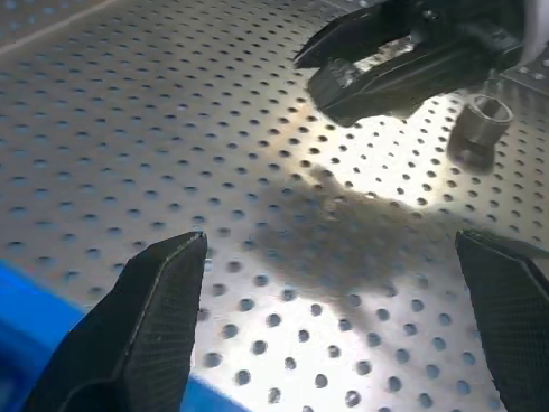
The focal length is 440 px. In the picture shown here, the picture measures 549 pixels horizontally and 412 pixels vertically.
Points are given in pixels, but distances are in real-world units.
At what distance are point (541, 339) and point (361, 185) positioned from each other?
21.2 cm

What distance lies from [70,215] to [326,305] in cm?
13.9

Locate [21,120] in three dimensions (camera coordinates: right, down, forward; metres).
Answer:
(-0.153, -0.052, 0.269)

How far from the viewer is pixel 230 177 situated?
10.46 inches

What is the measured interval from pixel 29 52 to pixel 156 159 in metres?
0.14

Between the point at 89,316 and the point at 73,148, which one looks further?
the point at 73,148

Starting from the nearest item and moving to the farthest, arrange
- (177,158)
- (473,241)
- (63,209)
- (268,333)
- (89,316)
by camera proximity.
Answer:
1. (89,316)
2. (473,241)
3. (268,333)
4. (63,209)
5. (177,158)

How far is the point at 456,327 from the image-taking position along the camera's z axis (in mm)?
216

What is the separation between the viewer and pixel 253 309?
21.0 cm

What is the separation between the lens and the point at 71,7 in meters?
0.34

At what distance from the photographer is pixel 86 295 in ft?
0.66

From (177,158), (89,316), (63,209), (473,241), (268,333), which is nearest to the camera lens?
(89,316)

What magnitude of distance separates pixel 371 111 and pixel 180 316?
0.555 ft

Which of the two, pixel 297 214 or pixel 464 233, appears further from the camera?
pixel 297 214

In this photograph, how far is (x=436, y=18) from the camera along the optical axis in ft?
0.74

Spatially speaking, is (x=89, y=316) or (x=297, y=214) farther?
(x=297, y=214)

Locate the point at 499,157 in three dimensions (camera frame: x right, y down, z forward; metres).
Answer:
(0.167, -0.036, 0.322)

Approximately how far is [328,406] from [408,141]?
20.3 centimetres

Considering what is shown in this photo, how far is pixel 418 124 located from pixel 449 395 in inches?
8.17

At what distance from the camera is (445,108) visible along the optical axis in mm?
358

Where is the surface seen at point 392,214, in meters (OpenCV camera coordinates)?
(0.072, 0.005, 0.266)

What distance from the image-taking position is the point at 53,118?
0.28 meters

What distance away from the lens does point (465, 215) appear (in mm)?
274
